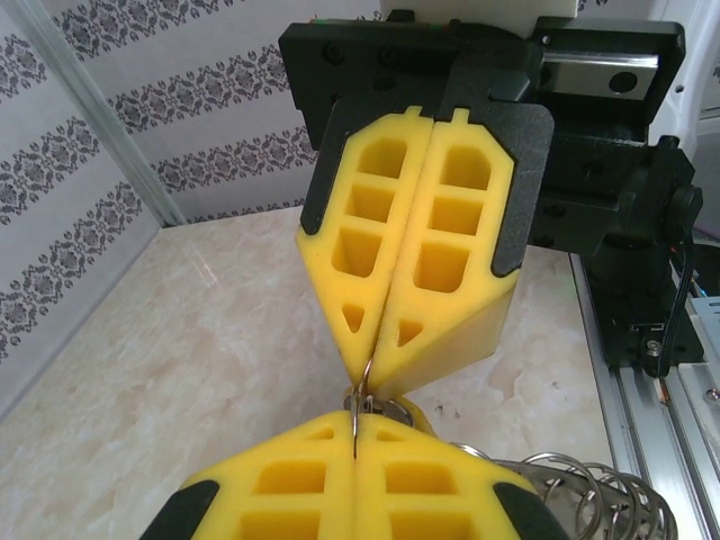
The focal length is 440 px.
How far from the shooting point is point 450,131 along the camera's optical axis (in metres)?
0.100

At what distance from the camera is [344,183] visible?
10.4cm

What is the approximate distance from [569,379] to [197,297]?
0.501m

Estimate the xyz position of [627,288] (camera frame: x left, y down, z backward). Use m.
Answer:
(-0.244, 0.013, -0.390)

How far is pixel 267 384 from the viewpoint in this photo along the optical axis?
1.574 ft

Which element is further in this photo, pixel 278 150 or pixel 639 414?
pixel 278 150

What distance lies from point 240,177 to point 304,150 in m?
0.151

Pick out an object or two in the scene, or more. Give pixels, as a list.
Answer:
- keyring [585,489]

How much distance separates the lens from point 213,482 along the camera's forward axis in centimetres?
6.5

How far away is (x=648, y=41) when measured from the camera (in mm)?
104

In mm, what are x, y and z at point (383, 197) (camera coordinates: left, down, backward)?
(-7, -18, -103)

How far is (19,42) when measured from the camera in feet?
2.279

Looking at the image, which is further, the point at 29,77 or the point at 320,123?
the point at 29,77

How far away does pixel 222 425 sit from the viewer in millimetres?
456

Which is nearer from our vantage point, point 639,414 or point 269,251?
point 639,414

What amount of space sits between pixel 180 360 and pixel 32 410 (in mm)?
218

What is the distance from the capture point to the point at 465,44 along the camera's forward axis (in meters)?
0.108

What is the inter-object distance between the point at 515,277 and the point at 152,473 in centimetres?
46.6
